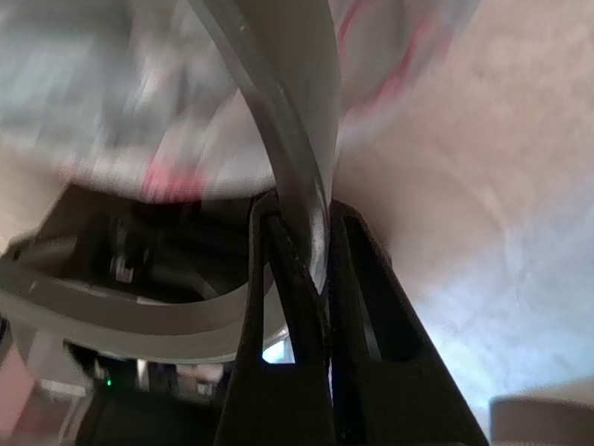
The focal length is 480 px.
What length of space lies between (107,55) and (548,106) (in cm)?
42.3

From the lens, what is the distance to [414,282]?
79.1 centimetres

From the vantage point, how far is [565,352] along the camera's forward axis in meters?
0.878

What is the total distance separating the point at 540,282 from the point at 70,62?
70.5cm

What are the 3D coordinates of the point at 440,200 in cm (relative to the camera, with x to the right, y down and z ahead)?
(18.0, -2.8, 61.9)

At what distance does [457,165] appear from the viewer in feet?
1.852

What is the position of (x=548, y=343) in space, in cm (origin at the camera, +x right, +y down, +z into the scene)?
(44.5, 21.4, 86.7)

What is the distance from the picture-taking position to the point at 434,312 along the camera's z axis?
2.839 feet

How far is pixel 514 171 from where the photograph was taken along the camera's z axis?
0.557 meters

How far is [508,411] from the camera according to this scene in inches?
45.19

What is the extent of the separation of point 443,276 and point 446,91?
36.2 cm

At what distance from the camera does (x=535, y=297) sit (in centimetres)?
75.5

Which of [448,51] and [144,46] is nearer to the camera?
[144,46]

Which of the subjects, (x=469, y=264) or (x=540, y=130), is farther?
(x=469, y=264)

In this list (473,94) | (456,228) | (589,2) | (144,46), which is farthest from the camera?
(456,228)

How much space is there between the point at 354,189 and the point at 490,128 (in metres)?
0.181

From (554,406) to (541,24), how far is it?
997mm

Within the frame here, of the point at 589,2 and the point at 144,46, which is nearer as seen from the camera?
the point at 144,46

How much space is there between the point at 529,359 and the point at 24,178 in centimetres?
95.5

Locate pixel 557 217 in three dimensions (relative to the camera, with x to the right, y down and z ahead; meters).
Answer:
(0.319, -0.007, 0.603)

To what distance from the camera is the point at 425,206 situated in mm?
635

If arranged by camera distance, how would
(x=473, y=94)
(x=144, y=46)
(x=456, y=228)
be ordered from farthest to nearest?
(x=456, y=228) > (x=473, y=94) > (x=144, y=46)

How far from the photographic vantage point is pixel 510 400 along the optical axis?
114.8cm
